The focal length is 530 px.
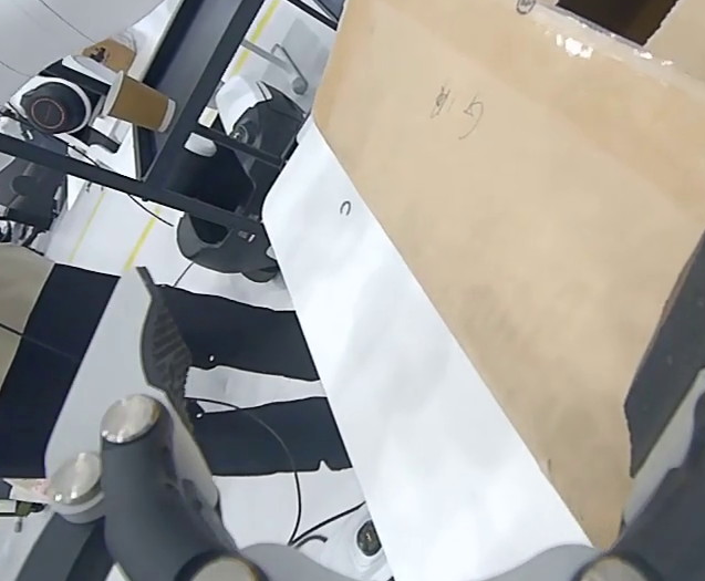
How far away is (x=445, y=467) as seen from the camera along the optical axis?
0.409 metres

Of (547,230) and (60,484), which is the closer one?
(60,484)

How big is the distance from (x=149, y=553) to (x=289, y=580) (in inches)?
0.69

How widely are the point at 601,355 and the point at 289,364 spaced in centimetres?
97.2

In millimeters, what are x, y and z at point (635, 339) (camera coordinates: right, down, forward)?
(73, 15, 134)

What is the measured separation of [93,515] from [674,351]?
0.089 metres

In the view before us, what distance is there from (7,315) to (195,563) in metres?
0.800

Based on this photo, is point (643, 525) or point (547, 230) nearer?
point (643, 525)

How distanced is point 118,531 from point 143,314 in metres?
0.040

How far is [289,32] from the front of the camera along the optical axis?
2.011 meters

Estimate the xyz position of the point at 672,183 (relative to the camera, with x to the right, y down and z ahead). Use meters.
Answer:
(0.081, -0.025, 0.124)

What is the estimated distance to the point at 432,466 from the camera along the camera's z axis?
418 mm

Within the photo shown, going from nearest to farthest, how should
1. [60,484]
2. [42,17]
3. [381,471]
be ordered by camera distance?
[60,484]
[42,17]
[381,471]

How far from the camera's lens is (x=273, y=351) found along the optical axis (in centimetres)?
105.5

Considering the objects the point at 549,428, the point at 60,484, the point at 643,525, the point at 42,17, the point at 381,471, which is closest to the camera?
the point at 643,525

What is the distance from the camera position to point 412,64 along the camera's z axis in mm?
244

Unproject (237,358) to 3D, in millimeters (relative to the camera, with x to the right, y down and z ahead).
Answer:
(-199, 124, 1019)

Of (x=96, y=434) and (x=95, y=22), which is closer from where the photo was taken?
(x=96, y=434)

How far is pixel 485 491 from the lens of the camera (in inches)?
14.79

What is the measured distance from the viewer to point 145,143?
880mm

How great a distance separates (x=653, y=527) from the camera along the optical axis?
63 millimetres

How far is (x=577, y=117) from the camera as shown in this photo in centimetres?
15.1

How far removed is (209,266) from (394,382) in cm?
116.0
